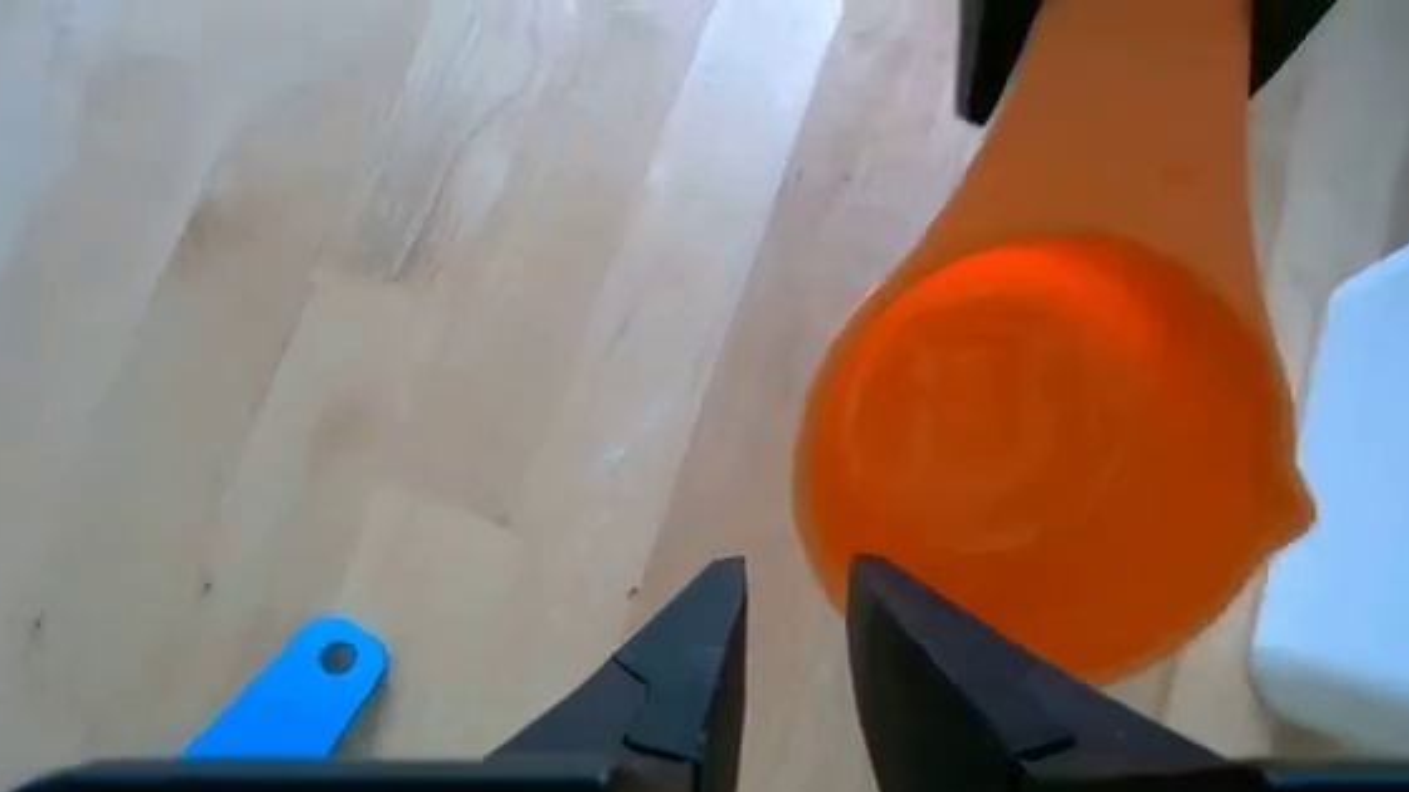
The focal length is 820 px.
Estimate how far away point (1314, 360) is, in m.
0.310
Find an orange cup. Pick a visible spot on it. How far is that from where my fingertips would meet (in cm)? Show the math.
Where the fingertips would meet: pixel (807, 602), depth ≈ 11.0 cm
Orange cup: pixel (1045, 443), depth ≈ 13.1 cm
Forward = object depth - fingertip depth = 13.1 - 11.0 = 2.1 cm
Right of the fingertips ≈ 4.0 cm
Down from the fingertips ≈ -2.2 cm
Total distance = √(forward² + right² + down²) = √(2.1² + 4.0² + (-2.2)²) = 5.0 cm
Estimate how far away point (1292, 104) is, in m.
0.323
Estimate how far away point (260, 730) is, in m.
0.242
